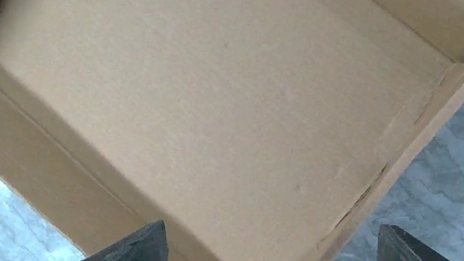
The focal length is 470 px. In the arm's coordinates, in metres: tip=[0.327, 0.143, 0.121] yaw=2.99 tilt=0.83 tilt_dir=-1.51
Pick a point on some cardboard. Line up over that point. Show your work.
Cardboard: at (209, 74)
Where the gripper would land: (324, 199)
Error right in the image: about -0.065 m
Error up in the image: about 0.068 m
Image right, in the arm's axes = (cos(yaw), sin(yaw)) = (cos(2.99), sin(2.99)) = (-0.989, 0.151)
Image up, in the arm's axes = (-sin(yaw), cos(yaw)) = (-0.151, -0.989)
Move = error right * image right + error up * image up = -0.065 * (-0.989, 0.151) + 0.068 * (-0.151, -0.989) = (0.054, -0.077) m
Goal = tip + move = (0.327, 0.143) + (0.054, -0.077) = (0.381, 0.066) m
Distance to move = sqrt(0.054^2 + (-0.077)^2) = 0.094 m
Lined up already (within 0.02 m)? 0.094 >= 0.02, so no
